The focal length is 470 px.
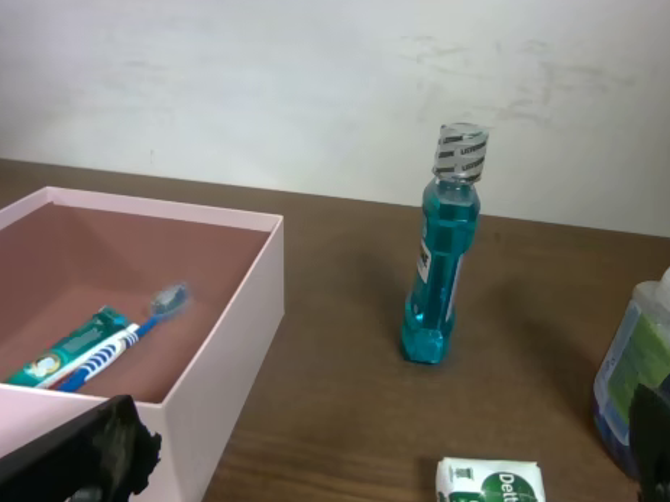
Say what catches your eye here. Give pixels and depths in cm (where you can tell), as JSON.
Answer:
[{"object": "soap bar", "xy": [489, 491]}, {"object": "container", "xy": [233, 350], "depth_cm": 27.8}]

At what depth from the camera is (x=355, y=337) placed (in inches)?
15.04

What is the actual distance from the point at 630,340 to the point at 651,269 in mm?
296

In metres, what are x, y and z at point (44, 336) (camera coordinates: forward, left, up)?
(0.371, 0.220, -0.065)

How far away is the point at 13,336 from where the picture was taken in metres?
0.368

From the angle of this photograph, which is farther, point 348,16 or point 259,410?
point 348,16

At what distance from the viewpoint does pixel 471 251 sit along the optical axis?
523 millimetres

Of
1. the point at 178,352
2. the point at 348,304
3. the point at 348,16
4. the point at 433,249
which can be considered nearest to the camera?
the point at 433,249

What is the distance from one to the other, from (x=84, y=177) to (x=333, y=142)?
33.8 centimetres

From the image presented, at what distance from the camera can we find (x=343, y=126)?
1.931 feet

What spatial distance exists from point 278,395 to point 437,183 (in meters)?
0.180

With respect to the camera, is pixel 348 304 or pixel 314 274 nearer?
pixel 348 304

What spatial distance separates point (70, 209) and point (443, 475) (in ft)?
1.110

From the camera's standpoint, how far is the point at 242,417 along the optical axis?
1.013 ft

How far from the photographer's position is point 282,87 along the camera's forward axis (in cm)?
57.8

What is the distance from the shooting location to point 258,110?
0.597m

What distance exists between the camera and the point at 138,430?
90mm

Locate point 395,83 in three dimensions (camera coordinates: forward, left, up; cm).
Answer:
(55.3, -7.3, 20.0)
